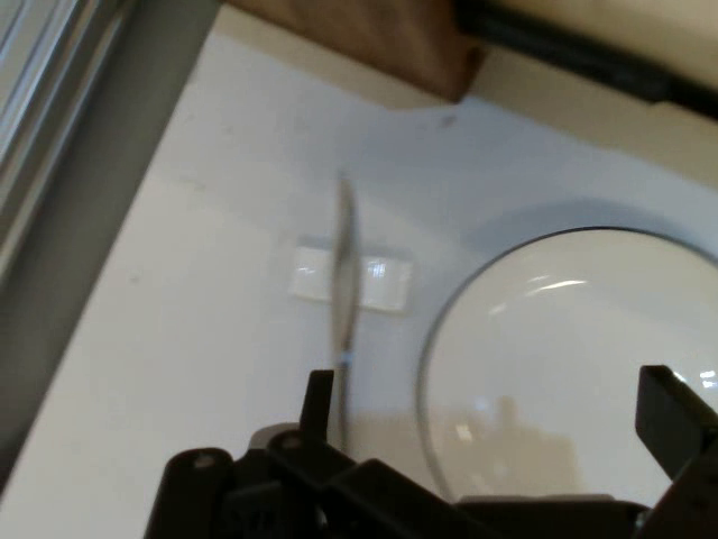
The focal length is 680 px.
> How far back from the lens is the surface at (417, 142)? Tell me briefly.
Approximately 42.3 centimeters.
> Is the surface at (473, 465) farther from the camera than the surface at (172, 146), or is it the other way around? Tell me briefly.
The surface at (172, 146) is the farther one.
> Tell me if the knife seen at (343, 243) is beyond 20 centimeters from the camera. Answer yes or no.
Yes
> In this picture, how far from the camera is the plate seen at (573, 336)? Tell me briefly.
37.1 centimeters from the camera.
